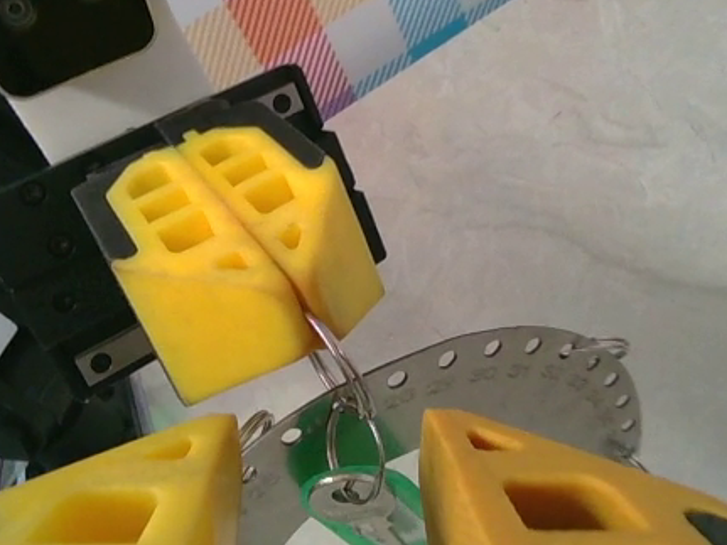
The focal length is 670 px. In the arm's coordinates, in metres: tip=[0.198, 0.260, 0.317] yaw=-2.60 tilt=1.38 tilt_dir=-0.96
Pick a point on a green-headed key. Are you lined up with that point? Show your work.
Green-headed key: at (351, 488)
Where the gripper would land if lowered straight down: below the image
Gap right in the image ≈ -0.013 m
Gap up in the image ≈ 0.021 m
Image right, in the arm's axes = (cos(yaw), sin(yaw)) = (cos(-2.60), sin(-2.60)) = (-0.857, -0.516)
Image up, in the arm's axes = (-sin(yaw), cos(yaw)) = (0.516, -0.857)
Move = gap right · image right + gap up · image up = -0.013 · (-0.857, -0.516) + 0.021 · (0.516, -0.857) = (0.022, -0.011) m
New position = tip + move = (0.198, 0.260) + (0.022, -0.011) = (0.220, 0.249) m
Length of the move = √(0.022² + (-0.011)²) = 0.025 m
Lined up (within 0.02 m)? 0.025 ≥ 0.02, so no
